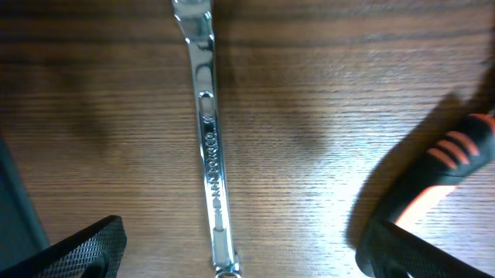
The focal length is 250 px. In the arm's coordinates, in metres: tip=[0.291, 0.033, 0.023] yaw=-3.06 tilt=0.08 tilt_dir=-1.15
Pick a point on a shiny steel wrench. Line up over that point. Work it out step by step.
Shiny steel wrench: pixel (191, 11)
Where the gripper would land: (247, 183)
Error right in the image ≈ -0.022 m
Error up in the image ≈ 0.078 m
Image right, in the arm's axes = (cos(yaw), sin(yaw)) = (cos(-3.06), sin(-3.06)) = (-0.997, -0.082)
Image up, in the arm's axes = (-sin(yaw), cos(yaw)) = (0.082, -0.997)
Move = error right * image right + error up * image up = -0.022 * (-0.997, -0.082) + 0.078 * (0.082, -0.997) = (0.028, -0.076) m
Target = tip + move = (0.291, 0.033) + (0.028, -0.076) = (0.319, -0.043) m
Length of the move = sqrt(0.028^2 + (-0.076)^2) = 0.081 m
Lined up before the move (within 0.02 m)? 0.081 >= 0.02, so no
